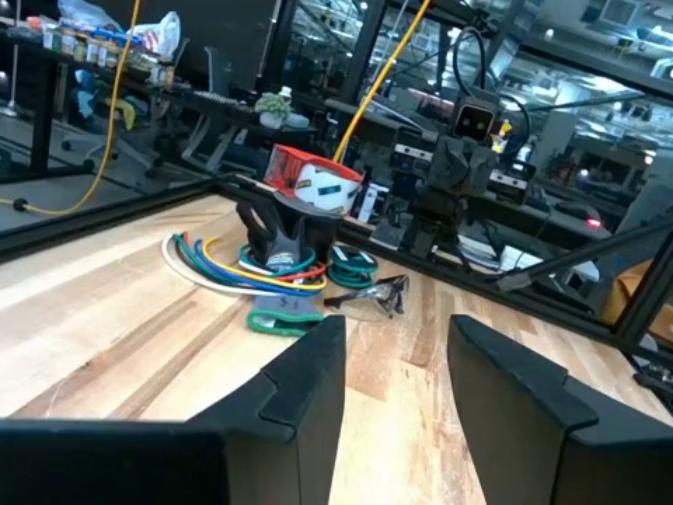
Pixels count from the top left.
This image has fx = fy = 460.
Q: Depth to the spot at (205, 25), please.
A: roughly 339.7 centimetres
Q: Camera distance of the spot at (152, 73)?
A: roughly 215.3 centimetres
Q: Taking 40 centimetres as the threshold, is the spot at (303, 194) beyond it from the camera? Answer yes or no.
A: yes
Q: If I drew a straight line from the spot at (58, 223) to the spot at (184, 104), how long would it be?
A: roughly 181.8 centimetres
